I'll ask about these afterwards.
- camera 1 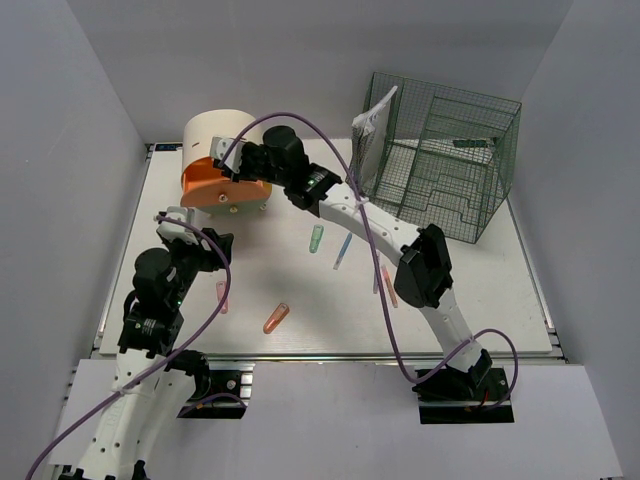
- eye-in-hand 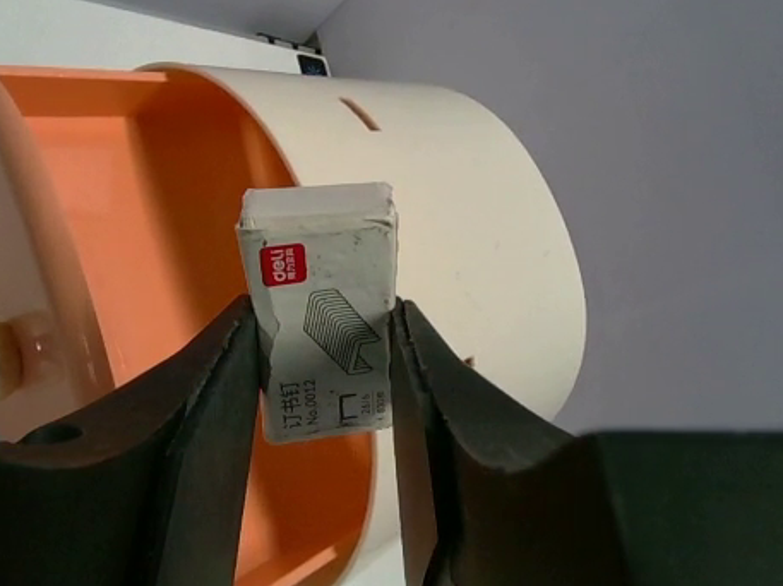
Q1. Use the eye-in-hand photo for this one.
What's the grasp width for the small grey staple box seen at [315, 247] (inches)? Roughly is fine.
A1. 1 in

